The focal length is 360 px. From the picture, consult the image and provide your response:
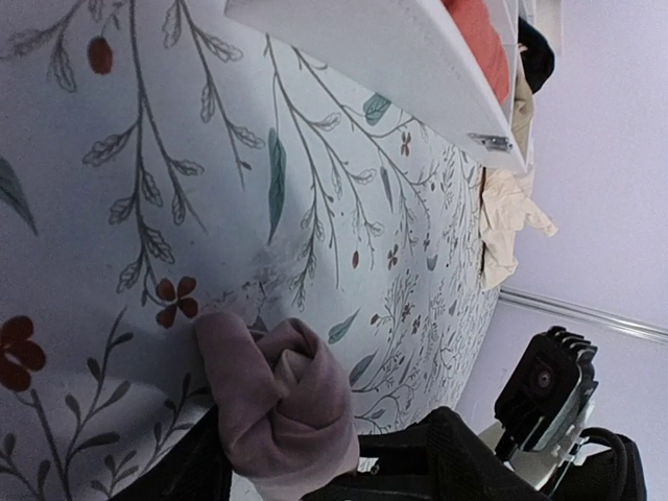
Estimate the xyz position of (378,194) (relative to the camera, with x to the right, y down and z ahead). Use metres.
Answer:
(0.022, -0.024, 0.166)

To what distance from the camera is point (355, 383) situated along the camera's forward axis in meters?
0.196

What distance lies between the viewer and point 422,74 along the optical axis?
0.357 ft

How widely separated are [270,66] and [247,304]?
2.89 inches

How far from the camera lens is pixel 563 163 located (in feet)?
1.800

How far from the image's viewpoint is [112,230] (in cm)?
6.9

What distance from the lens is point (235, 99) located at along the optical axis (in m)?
0.088

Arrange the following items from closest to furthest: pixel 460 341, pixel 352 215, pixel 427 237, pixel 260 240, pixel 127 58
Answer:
pixel 127 58, pixel 260 240, pixel 352 215, pixel 427 237, pixel 460 341

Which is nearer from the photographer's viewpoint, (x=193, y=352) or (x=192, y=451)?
(x=192, y=451)

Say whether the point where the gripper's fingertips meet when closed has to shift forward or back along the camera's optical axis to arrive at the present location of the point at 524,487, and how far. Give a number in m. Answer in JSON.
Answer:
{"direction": "back", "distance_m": 0.042}

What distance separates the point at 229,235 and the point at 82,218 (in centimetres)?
4.3

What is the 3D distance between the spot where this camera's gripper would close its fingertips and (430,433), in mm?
30

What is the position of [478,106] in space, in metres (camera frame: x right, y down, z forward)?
(0.062, -0.058, 0.133)

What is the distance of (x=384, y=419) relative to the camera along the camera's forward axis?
0.860 ft

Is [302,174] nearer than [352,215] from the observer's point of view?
Yes

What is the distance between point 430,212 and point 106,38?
0.699 feet

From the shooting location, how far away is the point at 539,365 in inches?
5.29

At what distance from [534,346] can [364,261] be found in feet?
0.298

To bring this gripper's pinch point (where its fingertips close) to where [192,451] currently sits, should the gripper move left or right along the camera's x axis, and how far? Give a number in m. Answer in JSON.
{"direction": "left", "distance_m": 0.032}

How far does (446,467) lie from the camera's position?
0.076 metres

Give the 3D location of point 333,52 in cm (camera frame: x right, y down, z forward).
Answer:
(0.1, -6.1, 10.1)

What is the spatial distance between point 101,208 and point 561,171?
70.1 centimetres

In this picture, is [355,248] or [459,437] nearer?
[459,437]

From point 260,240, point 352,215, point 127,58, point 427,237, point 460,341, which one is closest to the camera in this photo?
point 127,58

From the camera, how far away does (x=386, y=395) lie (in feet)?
0.818

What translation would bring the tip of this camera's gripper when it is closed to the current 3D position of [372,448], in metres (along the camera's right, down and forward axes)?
(0.017, 0.034, 0.040)

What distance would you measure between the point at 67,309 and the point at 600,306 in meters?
1.012
